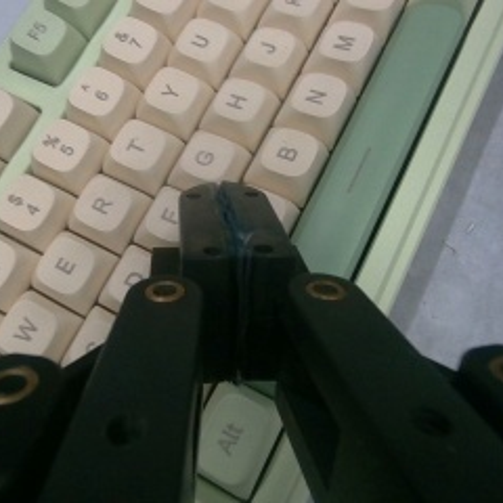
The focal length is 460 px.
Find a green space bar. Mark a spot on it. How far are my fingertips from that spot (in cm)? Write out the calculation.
Where the fingertips would meet: pixel (215, 232), depth ≈ 10.8 cm
Green space bar: pixel (369, 158), depth ≈ 11.5 cm
Forward = object depth − fingertip depth = 11.5 − 10.8 = 0.7 cm
Right of the fingertips ≈ 3.9 cm
Down from the fingertips ≈ -1.9 cm
Straight-line distance = √(forward² + right² + down²) = √(0.7² + 3.9² + (-1.9)²) = 4.4 cm
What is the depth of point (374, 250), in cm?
11.4
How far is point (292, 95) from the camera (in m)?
0.125
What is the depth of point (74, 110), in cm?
12.8
